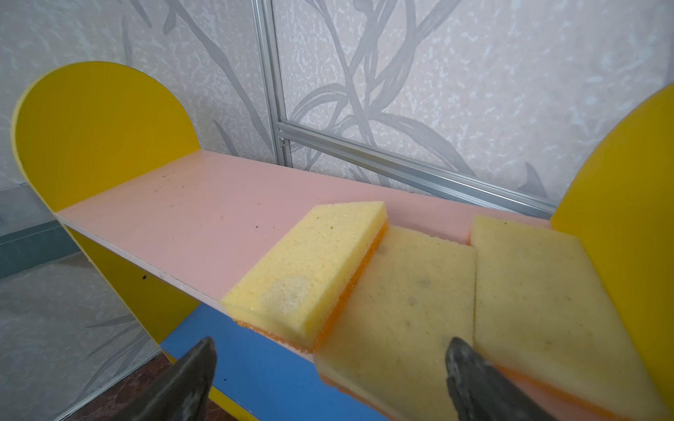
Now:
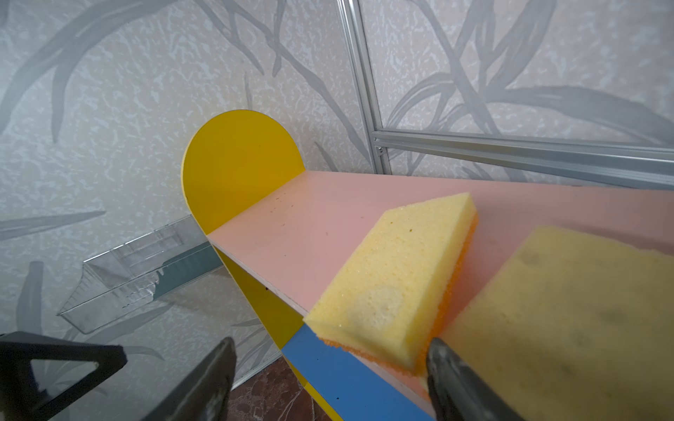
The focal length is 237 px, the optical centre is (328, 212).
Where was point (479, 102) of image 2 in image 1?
[364, 117]
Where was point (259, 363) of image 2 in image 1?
[127, 366]
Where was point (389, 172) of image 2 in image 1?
[289, 163]
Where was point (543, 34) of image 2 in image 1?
[405, 78]
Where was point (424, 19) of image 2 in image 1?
[328, 31]
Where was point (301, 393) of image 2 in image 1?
hidden
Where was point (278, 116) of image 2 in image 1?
[169, 82]
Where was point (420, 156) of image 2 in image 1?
[318, 153]
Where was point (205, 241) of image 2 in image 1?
[51, 220]
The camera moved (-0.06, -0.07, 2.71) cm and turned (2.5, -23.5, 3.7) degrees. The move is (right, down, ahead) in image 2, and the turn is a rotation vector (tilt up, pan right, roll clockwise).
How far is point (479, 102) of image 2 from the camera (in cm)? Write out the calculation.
In image 1: (364, 117)
Lens distortion: small, but non-square pixels can throw off triangulation
Depth ~ 35.6 cm
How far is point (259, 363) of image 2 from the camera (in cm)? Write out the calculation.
In image 1: (127, 366)
Lens distortion: small, but non-square pixels can throw off triangulation
Depth ~ 63.1 cm
